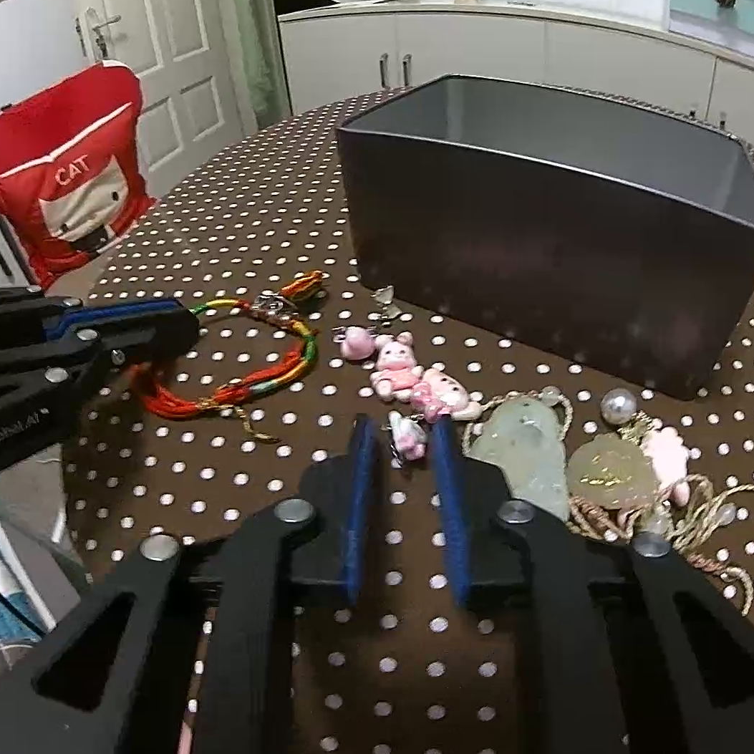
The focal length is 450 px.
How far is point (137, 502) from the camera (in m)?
0.113
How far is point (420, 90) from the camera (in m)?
0.175
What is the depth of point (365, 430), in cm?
10.9
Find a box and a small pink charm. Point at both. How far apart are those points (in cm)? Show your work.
Box: at (607, 234), depth ≈ 11.1 cm
Small pink charm: at (440, 393), depth ≈ 12.8 cm
Difference in the image plane ≈ 6.3 cm
Depth difference = 12.8 − 11.1 = 1.7 cm
Distance = √(difference in the image plane² + depth difference²) = √(6.3² + 1.7²) = 6.5 cm
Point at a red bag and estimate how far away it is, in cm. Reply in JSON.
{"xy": [54, 163], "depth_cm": 65.2}
